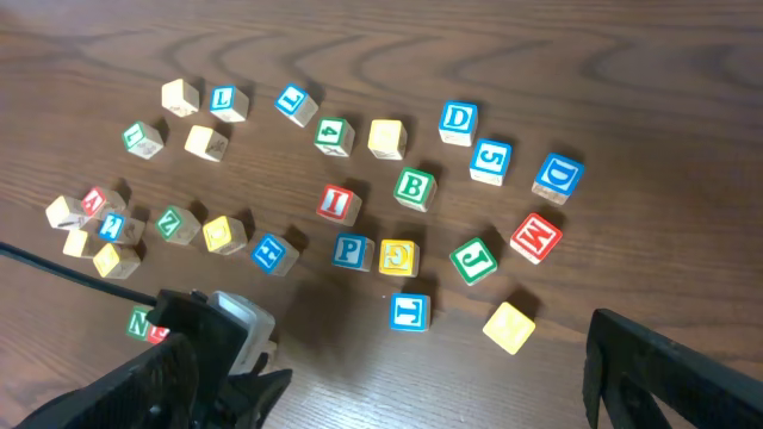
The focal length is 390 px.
**Question:** Sweeping the green block near (472, 260) away from the yellow block near (218, 237) means moving it which way in the image, right or left? Return JSON.
**Answer:** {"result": "right"}

**Question:** If the yellow block near (218, 237) rolls and bumps the green block near (472, 260), does the green block near (472, 260) get pushed right or left as the camera sees it? Return JSON.
**Answer:** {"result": "right"}

**Question:** Would you be wrong to say the yellow cube near (509, 327) is in neither the centre nor the left of the picture? Return JSON.
**Answer:** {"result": "no"}

